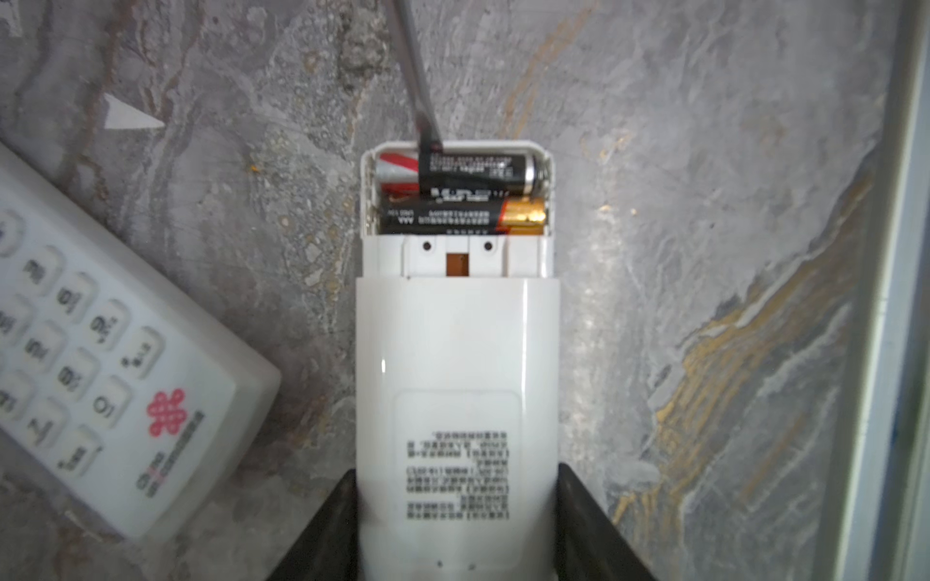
(1) If the arm carries something sideways from the battery at <463, 176> to the white remote at <137, 394>, which direction does it move across the picture, right or left?
Solution: Left
(2) If the image were wrongly displayed as its mirror image, which way would one look from the battery at <463, 176> to find the white remote at <137, 394>, left or right?
Solution: Right
